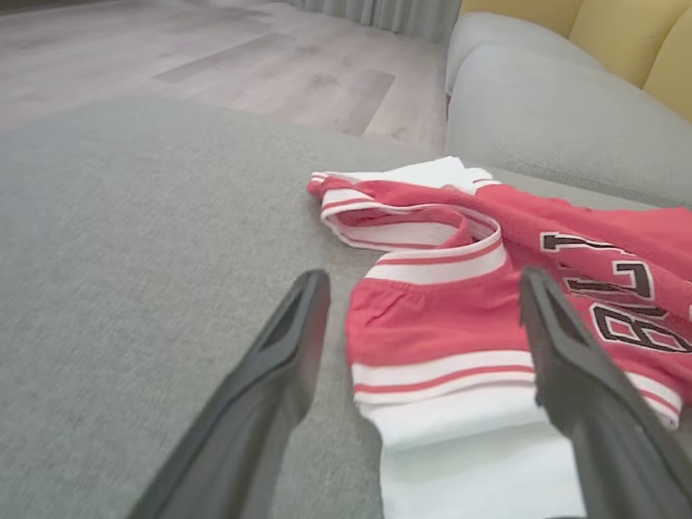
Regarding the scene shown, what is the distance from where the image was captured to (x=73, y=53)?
1739 mm

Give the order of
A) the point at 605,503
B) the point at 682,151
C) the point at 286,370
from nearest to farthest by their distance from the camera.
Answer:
the point at 605,503 → the point at 286,370 → the point at 682,151

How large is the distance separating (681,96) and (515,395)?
1.421m

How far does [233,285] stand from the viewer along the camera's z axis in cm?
25.9

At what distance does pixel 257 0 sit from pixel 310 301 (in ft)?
12.527

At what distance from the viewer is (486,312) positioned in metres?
0.244

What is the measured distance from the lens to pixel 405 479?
186 millimetres

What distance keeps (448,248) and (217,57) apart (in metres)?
2.012

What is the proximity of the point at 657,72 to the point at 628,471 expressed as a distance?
5.712 feet

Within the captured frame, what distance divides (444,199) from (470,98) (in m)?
0.848

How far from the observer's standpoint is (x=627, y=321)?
10.04 inches

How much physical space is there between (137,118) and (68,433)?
0.324m

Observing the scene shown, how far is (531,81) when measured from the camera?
3.127 feet

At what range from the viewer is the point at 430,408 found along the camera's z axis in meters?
0.199

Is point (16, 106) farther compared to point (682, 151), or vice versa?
point (16, 106)

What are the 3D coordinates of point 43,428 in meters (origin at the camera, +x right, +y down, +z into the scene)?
(-0.111, 0.063, 0.193)

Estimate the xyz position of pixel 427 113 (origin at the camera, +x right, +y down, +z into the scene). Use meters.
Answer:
(0.328, -0.590, 1.887)

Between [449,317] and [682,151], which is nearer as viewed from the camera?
[449,317]

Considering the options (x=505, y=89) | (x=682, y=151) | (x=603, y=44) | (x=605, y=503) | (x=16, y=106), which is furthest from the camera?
(x=603, y=44)

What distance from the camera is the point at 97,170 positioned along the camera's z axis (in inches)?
13.68

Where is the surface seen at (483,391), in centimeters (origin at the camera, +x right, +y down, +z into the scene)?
(6.0, 5.8, 20.2)

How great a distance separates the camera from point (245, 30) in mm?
2521

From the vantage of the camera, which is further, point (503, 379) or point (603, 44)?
point (603, 44)
